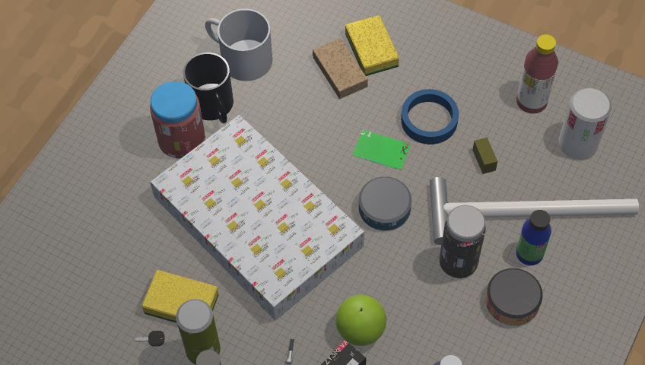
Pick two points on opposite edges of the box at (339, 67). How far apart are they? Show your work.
Actual size: about 6.0 cm
Opposite edges: (325, 77), (353, 59)
Apparent size = sqrt((353 - 325)^2 + (77 - 59)^2) = 33 px
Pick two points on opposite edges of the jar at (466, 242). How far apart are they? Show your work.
Actual size: about 5.9 cm
Opposite edges: (442, 237), (481, 245)
Apparent size = sqrt((481 - 442)^2 + (245 - 237)^2) = 40 px
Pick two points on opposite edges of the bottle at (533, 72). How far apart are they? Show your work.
Actual size: about 5.3 cm
Opposite edges: (522, 70), (554, 78)
Apparent size = sqrt((554 - 522)^2 + (78 - 70)^2) = 33 px
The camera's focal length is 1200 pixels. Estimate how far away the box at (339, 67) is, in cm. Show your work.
Depth = focal length * actual size / apparent size = 1200 * 6.0 / 33 = 218.2 cm
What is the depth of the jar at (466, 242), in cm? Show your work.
Depth = focal length * actual size / apparent size = 1200 * 5.9 / 40 = 177.0 cm
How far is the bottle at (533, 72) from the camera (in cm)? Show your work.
Depth = focal length * actual size / apparent size = 1200 * 5.3 / 33 = 192.7 cm
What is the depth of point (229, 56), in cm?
202.9
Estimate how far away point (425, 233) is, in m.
1.923
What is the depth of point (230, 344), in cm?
183.0
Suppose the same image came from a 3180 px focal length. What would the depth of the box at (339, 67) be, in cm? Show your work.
Depth = focal length * actual size / apparent size = 3180 * 6.0 / 33 = 578.2 cm
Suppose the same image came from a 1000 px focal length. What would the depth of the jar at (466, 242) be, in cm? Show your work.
Depth = focal length * actual size / apparent size = 1000 * 5.9 / 40 = 147.5 cm
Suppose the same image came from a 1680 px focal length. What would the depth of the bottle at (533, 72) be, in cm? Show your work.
Depth = focal length * actual size / apparent size = 1680 * 5.3 / 33 = 269.8 cm
